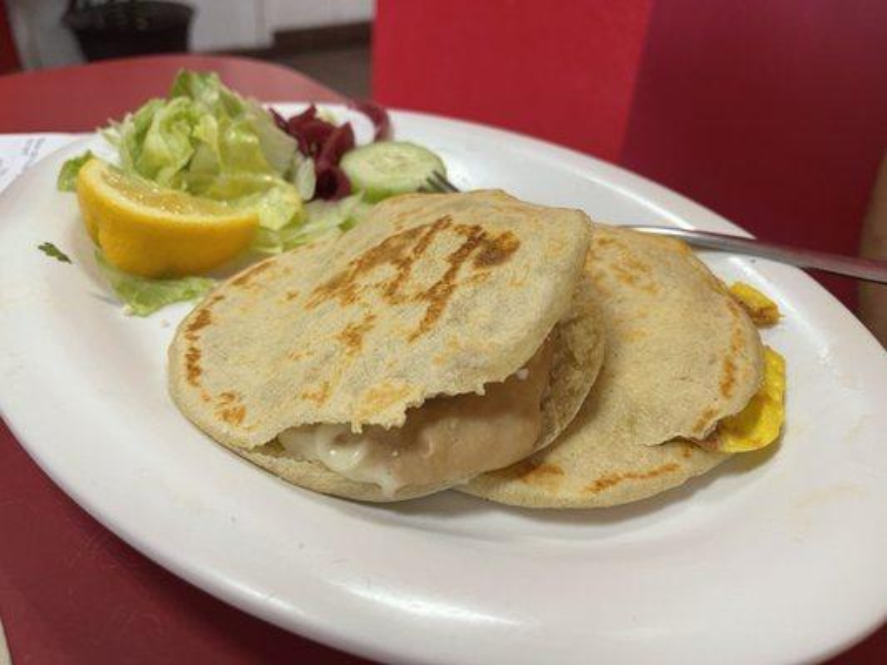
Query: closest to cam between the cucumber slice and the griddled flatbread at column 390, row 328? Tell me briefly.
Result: The griddled flatbread, I think.
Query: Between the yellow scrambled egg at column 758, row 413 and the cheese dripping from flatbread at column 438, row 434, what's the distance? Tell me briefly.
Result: About 10.0 cm apart.
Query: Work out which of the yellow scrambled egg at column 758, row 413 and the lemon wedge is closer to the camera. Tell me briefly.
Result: The yellow scrambled egg is closest.
